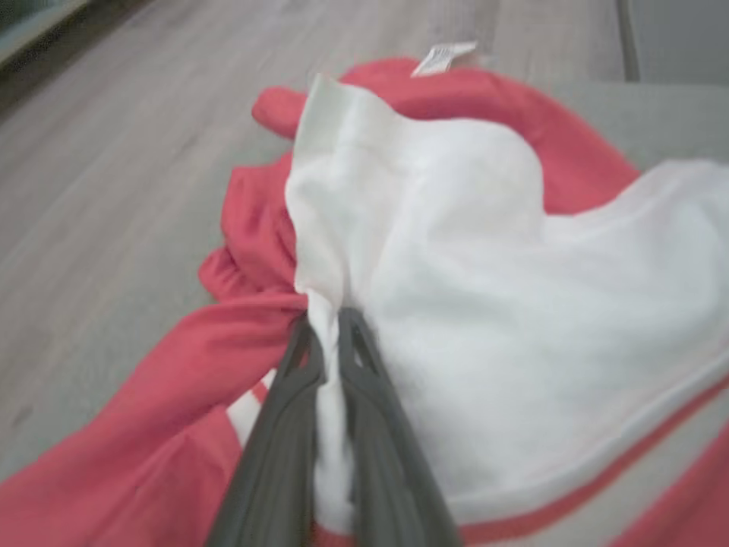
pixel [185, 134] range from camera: 38.7 inches
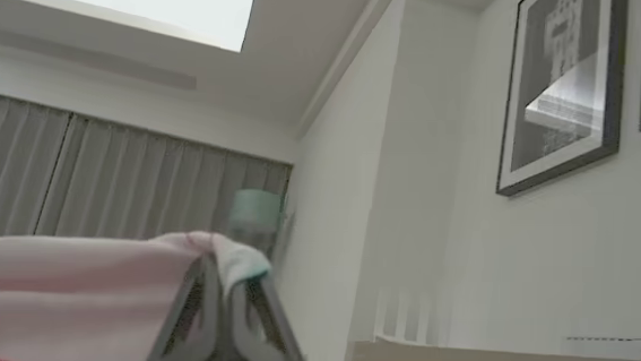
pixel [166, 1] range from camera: 116.0 inches
